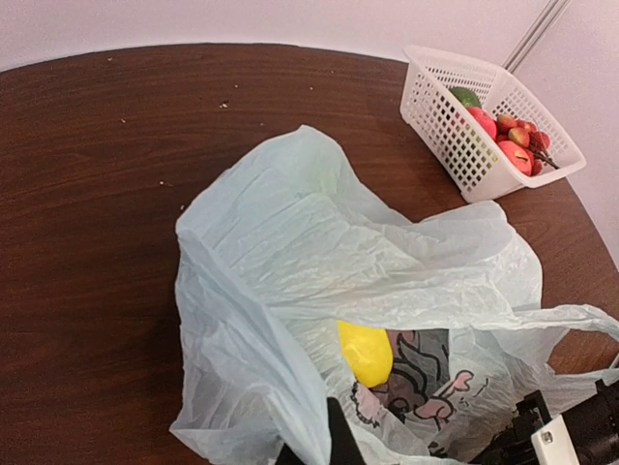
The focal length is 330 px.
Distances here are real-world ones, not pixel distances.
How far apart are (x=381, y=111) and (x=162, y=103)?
0.312 metres

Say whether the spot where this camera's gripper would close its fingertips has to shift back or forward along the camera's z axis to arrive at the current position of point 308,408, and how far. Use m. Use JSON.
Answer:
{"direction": "back", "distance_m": 0.020}

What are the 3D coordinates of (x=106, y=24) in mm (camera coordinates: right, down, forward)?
(-328, -338, 354)

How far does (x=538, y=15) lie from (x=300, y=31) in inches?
25.48

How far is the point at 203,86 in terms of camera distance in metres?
0.379

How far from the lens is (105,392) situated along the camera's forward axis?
0.619ft

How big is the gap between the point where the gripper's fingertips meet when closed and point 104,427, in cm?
19.4

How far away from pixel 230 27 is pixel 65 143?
335 mm

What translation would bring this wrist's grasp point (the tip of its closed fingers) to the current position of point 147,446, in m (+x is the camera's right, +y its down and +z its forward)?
(-0.123, 0.093, 0.087)

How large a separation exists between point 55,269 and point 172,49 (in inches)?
14.51

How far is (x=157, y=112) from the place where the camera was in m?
0.333

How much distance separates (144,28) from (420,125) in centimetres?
46.0

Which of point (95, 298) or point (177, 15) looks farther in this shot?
point (177, 15)

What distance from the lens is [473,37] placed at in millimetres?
610

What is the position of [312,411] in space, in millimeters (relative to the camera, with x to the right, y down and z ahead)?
(-1, 42, 73)

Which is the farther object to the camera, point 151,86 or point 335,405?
point 151,86

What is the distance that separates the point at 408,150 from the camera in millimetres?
433

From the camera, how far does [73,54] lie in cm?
36.5

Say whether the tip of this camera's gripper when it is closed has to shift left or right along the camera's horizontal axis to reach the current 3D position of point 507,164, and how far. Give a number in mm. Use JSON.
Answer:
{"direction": "right", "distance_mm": 208}

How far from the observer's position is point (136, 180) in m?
0.283

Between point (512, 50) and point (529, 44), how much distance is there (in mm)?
56

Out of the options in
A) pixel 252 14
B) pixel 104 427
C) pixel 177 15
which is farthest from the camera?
pixel 252 14

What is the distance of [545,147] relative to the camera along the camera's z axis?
43.9 cm

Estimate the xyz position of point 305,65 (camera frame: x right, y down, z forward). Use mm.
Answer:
(-20, -284, 471)

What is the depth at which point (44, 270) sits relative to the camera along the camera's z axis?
211 millimetres

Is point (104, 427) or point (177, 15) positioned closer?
point (104, 427)

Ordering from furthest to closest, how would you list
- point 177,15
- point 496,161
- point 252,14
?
point 252,14 → point 177,15 → point 496,161
